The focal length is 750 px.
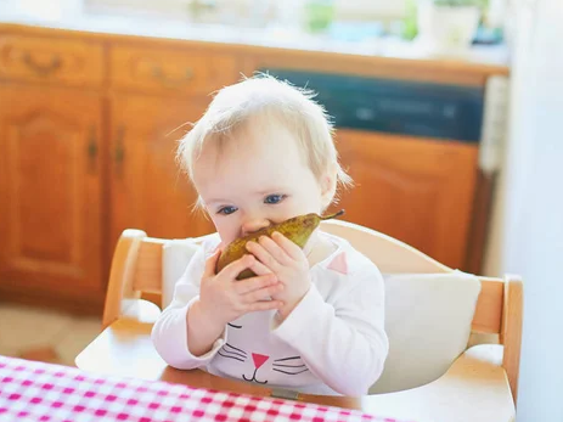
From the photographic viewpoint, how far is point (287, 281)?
792 millimetres

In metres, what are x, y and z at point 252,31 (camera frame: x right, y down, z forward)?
(-0.10, -0.59, 2.46)

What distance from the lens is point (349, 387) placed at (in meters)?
0.87

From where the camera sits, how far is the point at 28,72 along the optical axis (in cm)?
233

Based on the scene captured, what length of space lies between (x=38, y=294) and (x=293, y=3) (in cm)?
140

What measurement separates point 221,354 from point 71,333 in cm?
163

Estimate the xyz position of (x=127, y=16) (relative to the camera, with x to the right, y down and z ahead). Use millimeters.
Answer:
(-590, -744, 2894)

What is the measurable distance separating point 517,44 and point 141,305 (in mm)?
1381

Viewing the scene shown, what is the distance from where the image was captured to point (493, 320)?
3.34 ft

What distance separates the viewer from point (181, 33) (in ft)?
7.38

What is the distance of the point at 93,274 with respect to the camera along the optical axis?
2.49 metres

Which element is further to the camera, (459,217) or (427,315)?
(459,217)

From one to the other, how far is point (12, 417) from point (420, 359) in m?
0.62

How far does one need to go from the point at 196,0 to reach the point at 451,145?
3.73 ft

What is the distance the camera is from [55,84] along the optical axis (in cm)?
232

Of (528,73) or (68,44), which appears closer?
(528,73)

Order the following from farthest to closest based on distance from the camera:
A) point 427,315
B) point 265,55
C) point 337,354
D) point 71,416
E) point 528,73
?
point 265,55 → point 528,73 → point 427,315 → point 337,354 → point 71,416

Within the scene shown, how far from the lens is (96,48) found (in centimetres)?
225

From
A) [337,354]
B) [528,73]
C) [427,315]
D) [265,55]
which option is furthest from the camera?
[265,55]

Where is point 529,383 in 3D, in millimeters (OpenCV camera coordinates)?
(462, 322, 1373)

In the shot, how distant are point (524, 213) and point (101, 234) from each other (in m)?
1.38

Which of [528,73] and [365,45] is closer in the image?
[528,73]

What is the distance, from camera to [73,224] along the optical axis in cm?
244
